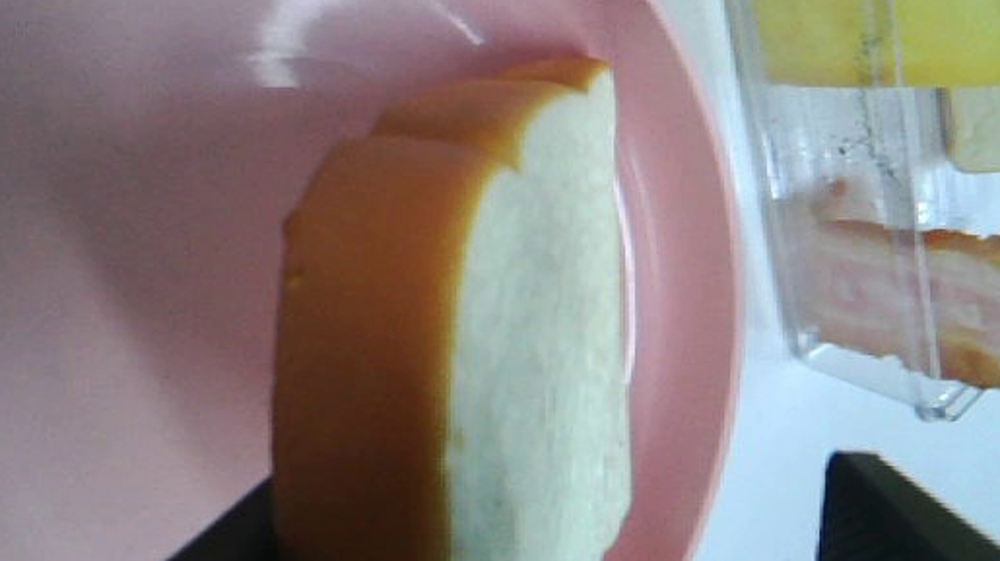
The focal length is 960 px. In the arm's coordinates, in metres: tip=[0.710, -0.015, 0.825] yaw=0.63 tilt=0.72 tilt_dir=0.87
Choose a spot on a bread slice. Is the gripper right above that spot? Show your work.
Bread slice: pixel (453, 393)
Going straight down, the gripper lands at: (265, 360)
Error right in the image ≈ -0.029 m (measured parallel to the ground, though from here the point appears right of the landing spot)
Error up in the image ≈ 0.028 m (measured parallel to the ground, though from here the point appears below the landing spot)
Image right, in the arm's axes = (cos(yaw), sin(yaw)) = (cos(0.63), sin(0.63)) = (0.808, 0.589)
Image up, in the arm's axes = (-sin(yaw), cos(yaw)) = (-0.589, 0.808)
Move = error right * image right + error up * image up = -0.029 * (0.808, 0.589) + 0.028 * (-0.589, 0.808) = (-0.040, 0.006) m
New position = tip + move = (0.710, -0.015) + (-0.040, 0.006) = (0.670, -0.009) m
Length of the move = sqrt((-0.040)^2 + 0.006^2) = 0.040 m
Lined up (within 0.02 m)? 0.040 >= 0.02, so no
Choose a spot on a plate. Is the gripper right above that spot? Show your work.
Plate: pixel (177, 20)
Going straight down, the gripper lands at: (265, 360)
Error right in the image ≈ -0.012 m
Error up in the image ≈ 0.063 m
Image right, in the arm's axes = (cos(yaw), sin(yaw)) = (cos(0.63), sin(0.63)) = (0.808, 0.589)
Image up, in the arm's axes = (-sin(yaw), cos(yaw)) = (-0.589, 0.808)
Move = error right * image right + error up * image up = -0.012 * (0.808, 0.589) + 0.063 * (-0.589, 0.808) = (-0.047, 0.044) m
New position = tip + move = (0.710, -0.015) + (-0.047, 0.044) = (0.663, 0.029) m
Length of the move = sqrt((-0.047)^2 + 0.044^2) = 0.064 m
Lined up (within 0.02 m)? 0.064 >= 0.02, so no
